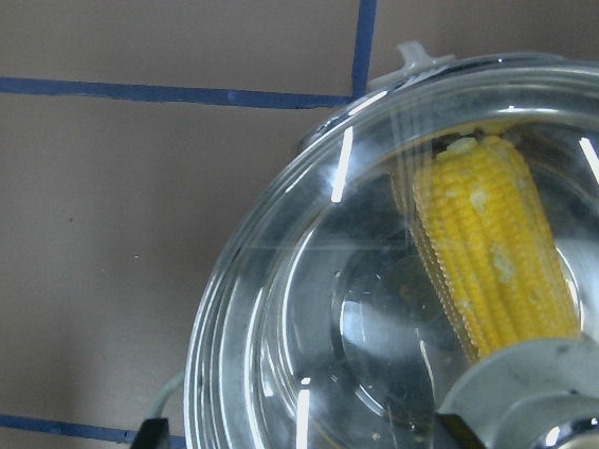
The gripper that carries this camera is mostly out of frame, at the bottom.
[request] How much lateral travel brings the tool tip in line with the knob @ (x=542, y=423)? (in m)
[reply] 0.063 right
